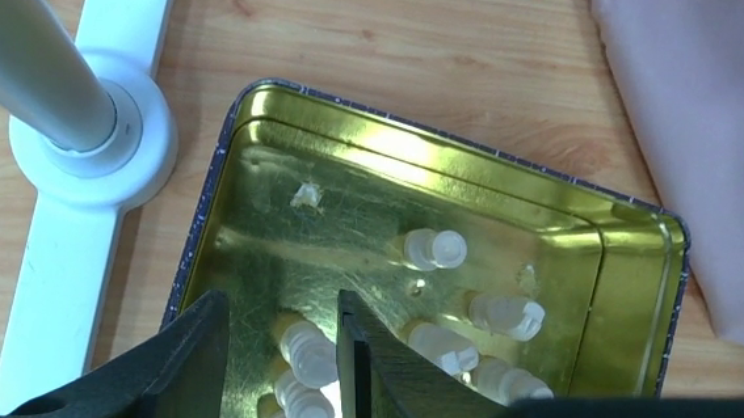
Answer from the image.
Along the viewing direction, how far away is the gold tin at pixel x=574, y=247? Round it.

0.25 meters.

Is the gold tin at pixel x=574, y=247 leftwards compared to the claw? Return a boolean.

False

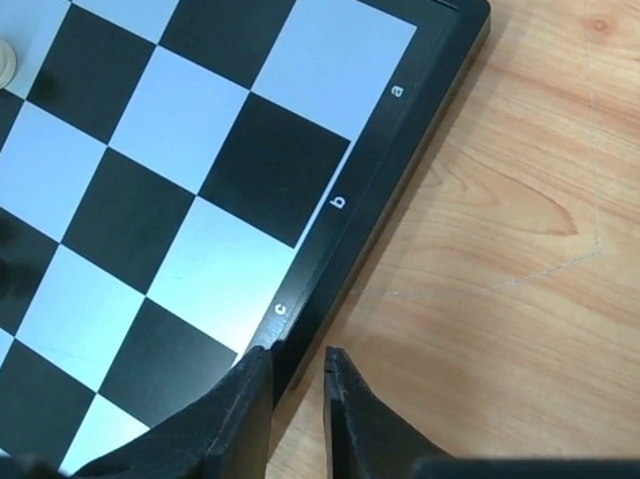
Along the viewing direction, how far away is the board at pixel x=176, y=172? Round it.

0.16 meters.

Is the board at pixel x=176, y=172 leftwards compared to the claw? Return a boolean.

True

